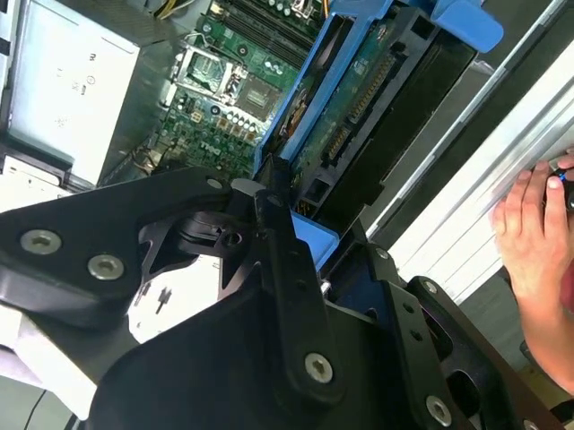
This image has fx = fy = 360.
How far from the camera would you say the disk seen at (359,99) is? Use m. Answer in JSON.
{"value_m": 0.118}
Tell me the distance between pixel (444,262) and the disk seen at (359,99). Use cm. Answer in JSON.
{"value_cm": 50.5}
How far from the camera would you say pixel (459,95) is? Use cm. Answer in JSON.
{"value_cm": 29.9}
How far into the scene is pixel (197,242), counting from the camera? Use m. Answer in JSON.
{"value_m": 0.109}
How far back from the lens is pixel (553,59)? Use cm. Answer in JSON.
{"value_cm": 24.2}
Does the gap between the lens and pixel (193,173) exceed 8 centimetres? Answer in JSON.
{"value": true}
